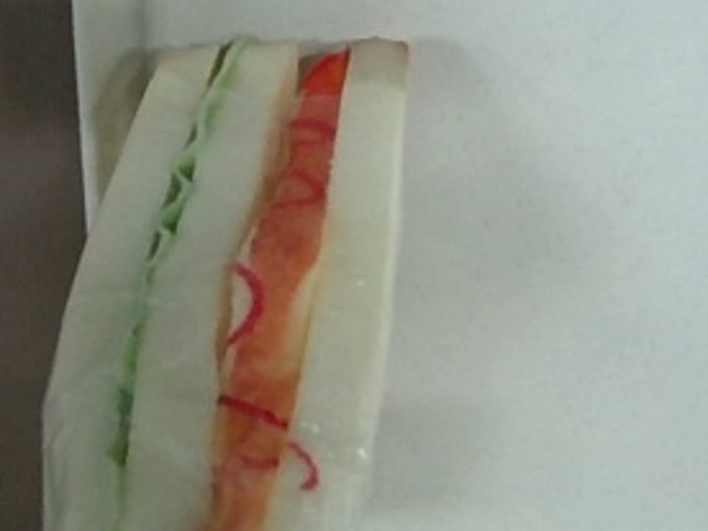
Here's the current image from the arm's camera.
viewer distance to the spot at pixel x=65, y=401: 13.4 cm
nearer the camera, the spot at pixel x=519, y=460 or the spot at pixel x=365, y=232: the spot at pixel x=365, y=232
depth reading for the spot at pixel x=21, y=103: 20.4 cm
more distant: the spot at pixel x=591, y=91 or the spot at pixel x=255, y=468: the spot at pixel x=591, y=91
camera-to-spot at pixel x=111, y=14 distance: 19.4 cm
